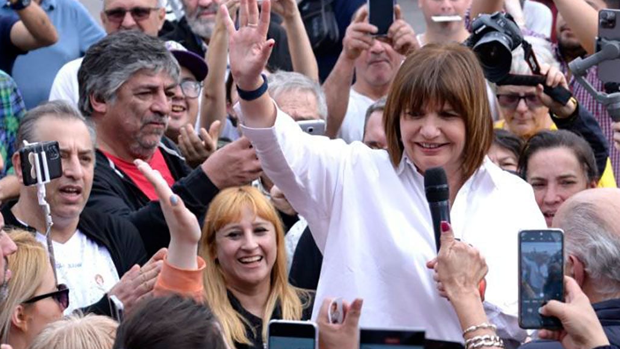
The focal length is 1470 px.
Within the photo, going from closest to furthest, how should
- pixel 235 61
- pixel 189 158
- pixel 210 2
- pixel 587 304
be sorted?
pixel 587 304
pixel 235 61
pixel 189 158
pixel 210 2

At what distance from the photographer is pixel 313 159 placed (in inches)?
169

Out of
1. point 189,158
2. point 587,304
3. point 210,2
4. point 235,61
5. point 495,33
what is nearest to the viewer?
point 587,304

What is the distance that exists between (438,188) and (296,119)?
221cm

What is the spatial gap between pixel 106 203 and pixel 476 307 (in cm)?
205

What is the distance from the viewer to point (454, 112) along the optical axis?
4.26 m

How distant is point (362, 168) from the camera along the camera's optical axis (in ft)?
14.1

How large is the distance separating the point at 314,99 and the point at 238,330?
1732mm

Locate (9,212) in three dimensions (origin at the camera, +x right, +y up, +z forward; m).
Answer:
(-1.06, -0.13, 5.27)

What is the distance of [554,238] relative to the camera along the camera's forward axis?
360cm

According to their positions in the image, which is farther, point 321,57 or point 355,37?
point 321,57

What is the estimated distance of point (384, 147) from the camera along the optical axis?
5735 millimetres

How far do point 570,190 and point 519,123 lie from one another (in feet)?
2.75

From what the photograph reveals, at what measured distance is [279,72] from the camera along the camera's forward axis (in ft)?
21.7

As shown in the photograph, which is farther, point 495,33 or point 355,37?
point 355,37

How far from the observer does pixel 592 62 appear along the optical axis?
5.23 m

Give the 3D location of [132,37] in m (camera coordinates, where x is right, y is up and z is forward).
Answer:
(-0.69, 0.54, 5.80)

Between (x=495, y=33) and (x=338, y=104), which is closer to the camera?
(x=495, y=33)

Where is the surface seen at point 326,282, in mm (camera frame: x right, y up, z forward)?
(48, -315, 4290)

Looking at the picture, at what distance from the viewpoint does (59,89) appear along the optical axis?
6818 mm

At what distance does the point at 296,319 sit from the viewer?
5.02m

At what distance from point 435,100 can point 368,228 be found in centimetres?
42

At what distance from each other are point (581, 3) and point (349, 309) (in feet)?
11.1
